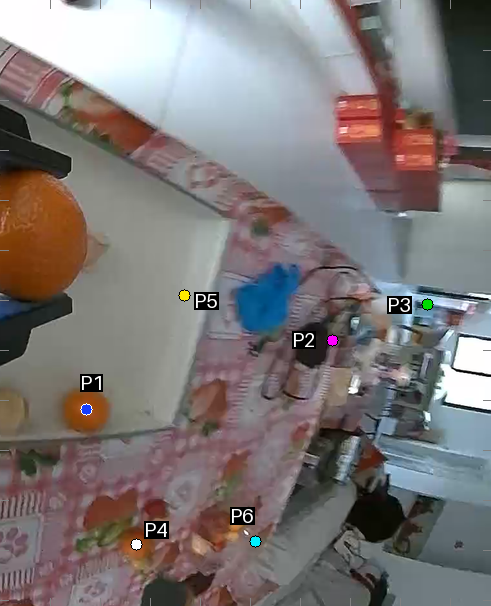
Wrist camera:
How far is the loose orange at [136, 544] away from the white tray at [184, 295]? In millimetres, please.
292 millimeters
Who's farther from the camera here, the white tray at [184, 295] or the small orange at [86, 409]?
The white tray
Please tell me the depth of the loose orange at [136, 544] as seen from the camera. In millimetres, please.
379 millimeters
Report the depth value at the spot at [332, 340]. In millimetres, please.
805 millimeters
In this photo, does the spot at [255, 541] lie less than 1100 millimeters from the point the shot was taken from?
Yes
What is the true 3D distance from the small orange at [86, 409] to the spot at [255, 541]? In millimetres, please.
687 millimeters
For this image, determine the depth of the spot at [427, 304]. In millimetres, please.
5504 millimeters
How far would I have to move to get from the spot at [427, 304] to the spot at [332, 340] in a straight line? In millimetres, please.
5347 millimeters
